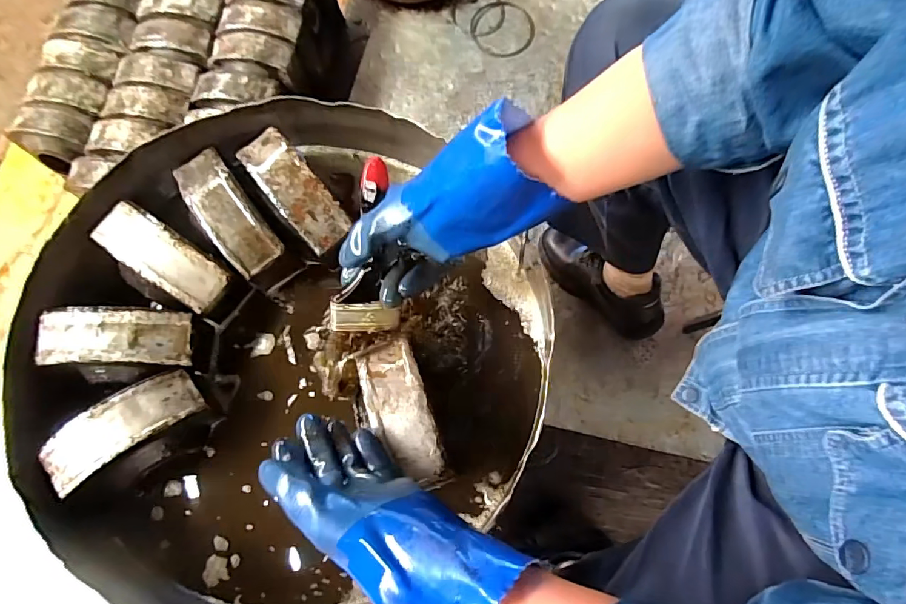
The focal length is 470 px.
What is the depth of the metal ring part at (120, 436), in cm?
48.6
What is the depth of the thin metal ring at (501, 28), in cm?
105.5
